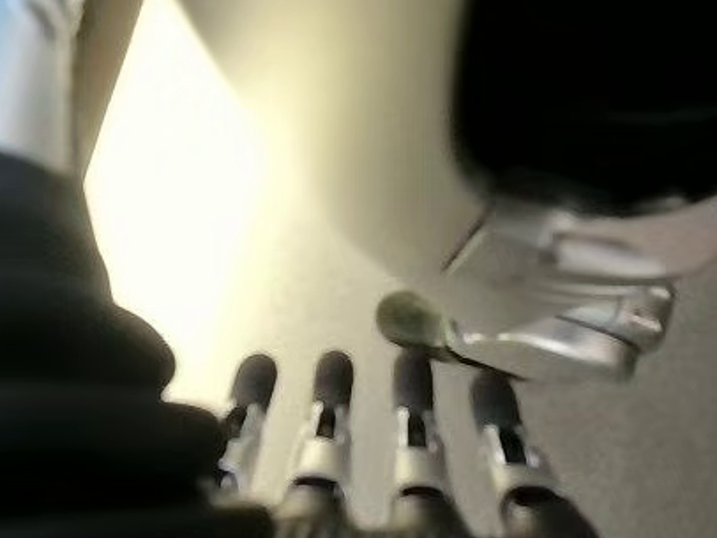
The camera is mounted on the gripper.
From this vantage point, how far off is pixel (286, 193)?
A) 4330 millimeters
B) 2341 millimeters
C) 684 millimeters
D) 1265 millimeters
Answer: C
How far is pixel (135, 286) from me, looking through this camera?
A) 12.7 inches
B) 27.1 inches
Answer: B
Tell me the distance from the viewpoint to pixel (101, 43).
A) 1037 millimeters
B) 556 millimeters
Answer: B
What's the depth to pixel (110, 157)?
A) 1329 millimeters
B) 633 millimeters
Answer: B
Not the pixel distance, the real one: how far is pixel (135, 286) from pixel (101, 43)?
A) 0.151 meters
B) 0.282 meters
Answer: B
